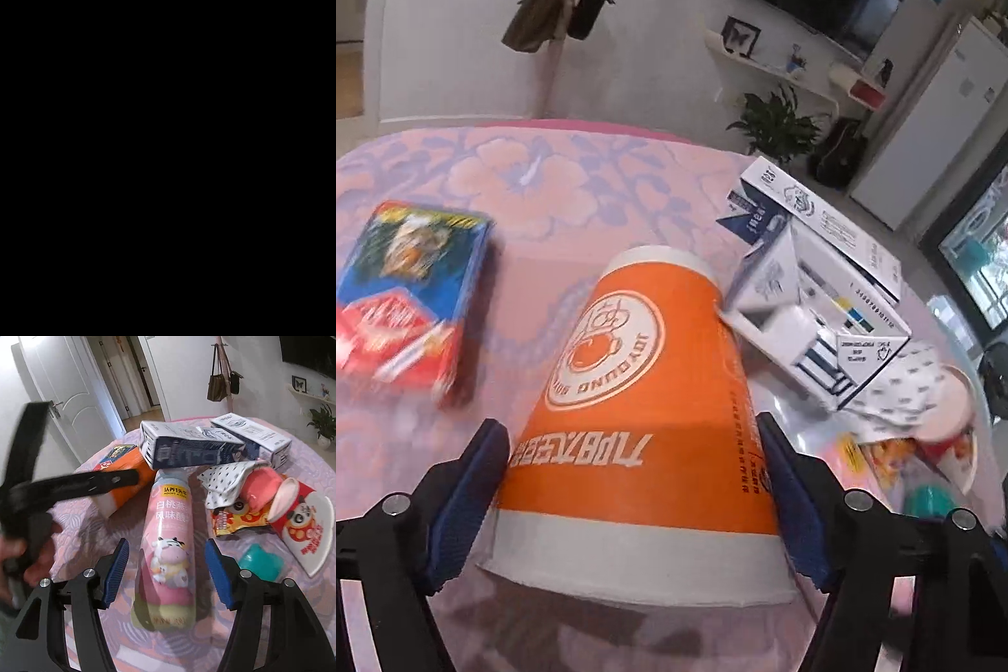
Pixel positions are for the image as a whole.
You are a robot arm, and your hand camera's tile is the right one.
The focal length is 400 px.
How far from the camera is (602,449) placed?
85mm

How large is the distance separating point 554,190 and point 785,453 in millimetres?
197

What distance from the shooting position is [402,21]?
2.745ft

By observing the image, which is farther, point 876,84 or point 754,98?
point 876,84

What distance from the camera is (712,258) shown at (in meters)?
0.240

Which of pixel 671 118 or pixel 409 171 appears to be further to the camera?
pixel 671 118

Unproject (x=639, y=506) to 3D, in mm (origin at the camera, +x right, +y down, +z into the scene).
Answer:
(-6, 34, 75)

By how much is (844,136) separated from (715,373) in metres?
2.721

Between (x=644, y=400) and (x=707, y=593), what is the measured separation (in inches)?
1.90

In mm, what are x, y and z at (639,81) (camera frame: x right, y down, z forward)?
(-121, -1148, 1534)

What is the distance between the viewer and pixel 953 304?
2.503 metres

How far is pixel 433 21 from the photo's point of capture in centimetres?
90.3

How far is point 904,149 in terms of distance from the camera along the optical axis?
6.977ft

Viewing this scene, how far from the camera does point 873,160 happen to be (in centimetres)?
228.2

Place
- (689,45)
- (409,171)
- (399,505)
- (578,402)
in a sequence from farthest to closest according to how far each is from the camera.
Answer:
(689,45) > (409,171) > (578,402) > (399,505)

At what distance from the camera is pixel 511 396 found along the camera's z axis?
0.481ft

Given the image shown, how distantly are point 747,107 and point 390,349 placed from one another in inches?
82.62
